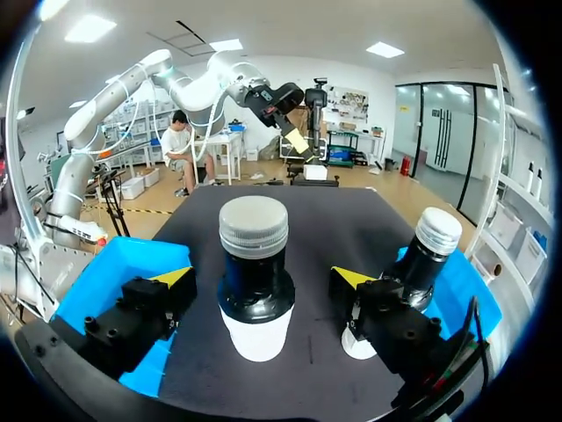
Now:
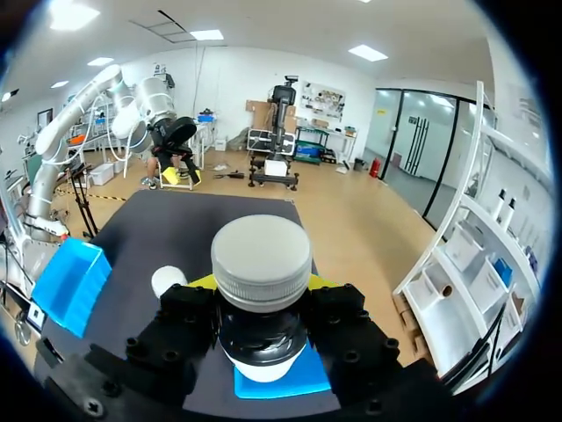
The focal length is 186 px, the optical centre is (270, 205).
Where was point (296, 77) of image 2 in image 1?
[325, 79]
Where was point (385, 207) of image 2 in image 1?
[422, 202]
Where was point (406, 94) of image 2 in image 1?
[424, 88]
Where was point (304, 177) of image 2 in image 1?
[342, 179]
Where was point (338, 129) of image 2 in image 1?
[365, 131]
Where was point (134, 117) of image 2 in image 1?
[213, 89]
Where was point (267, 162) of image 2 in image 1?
[306, 167]
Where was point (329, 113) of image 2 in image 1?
[355, 115]
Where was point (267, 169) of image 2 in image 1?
[307, 173]
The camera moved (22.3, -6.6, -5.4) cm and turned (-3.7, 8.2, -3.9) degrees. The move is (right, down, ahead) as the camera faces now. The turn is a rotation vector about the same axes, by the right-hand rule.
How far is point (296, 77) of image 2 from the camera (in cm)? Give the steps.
Same point in image 1: (325, 79)
Lens distortion: too large to triangulate
Depth by eye ≈ 202.1 cm
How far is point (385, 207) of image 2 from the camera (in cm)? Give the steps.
Same point in image 1: (422, 202)
Lens distortion: too large to triangulate
Depth by eye ≈ 259.0 cm
